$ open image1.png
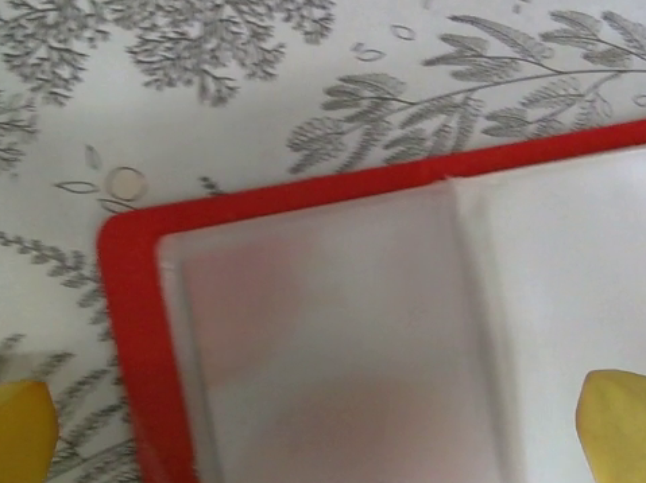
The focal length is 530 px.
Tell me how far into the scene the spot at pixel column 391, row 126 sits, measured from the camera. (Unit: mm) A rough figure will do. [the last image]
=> The spot at pixel column 391, row 126 is at a depth of 122 mm.
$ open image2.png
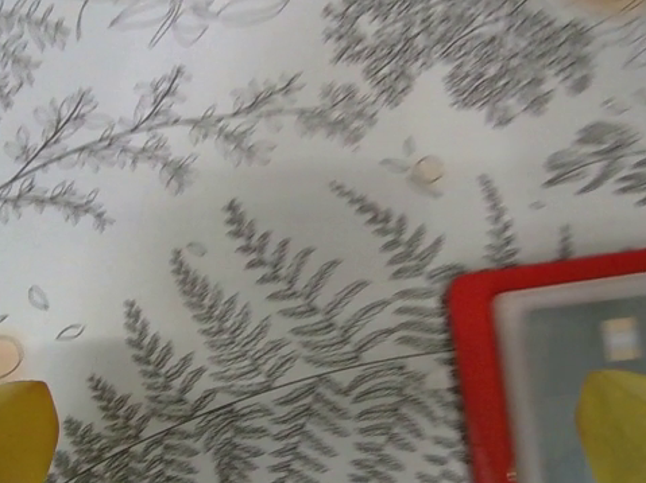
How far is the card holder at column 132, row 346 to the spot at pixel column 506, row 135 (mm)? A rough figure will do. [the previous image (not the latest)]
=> Measured in 3D, the distance from the card holder at column 132, row 346 to the spot at pixel column 506, row 135 is 100 mm.
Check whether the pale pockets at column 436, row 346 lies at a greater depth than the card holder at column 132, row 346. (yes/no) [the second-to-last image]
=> yes
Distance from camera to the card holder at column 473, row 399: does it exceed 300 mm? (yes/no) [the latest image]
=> no
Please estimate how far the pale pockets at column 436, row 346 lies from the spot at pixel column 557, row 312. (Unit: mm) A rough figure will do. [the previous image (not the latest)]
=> The spot at pixel column 557, row 312 lies at a distance from the pale pockets at column 436, row 346 of about 34 mm.
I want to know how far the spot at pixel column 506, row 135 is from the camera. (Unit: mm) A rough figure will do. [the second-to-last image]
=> The camera is separated from the spot at pixel column 506, row 135 by 130 mm.
